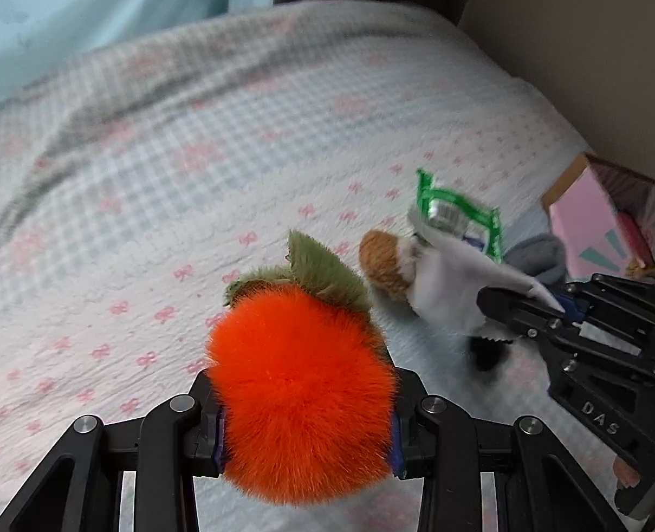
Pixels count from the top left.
- the orange plush located at (301, 397) z distance from camera: 8.1 centimeters
- nearest pick (the bed located at (91, 228), the surface at (594, 252)): the bed located at (91, 228)
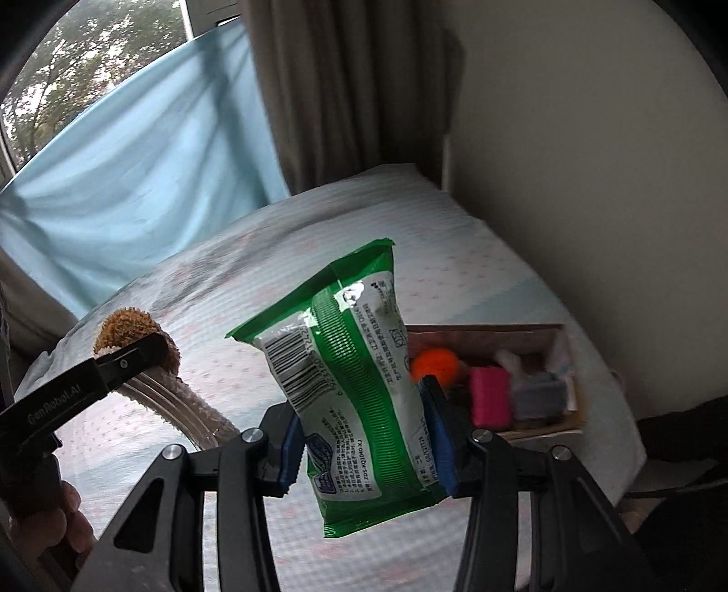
- the green packet located at (346, 364) z distance from camera: 8.9 centimeters
- nearest pick (the cardboard box located at (553, 426), the bed located at (455, 236)): the cardboard box
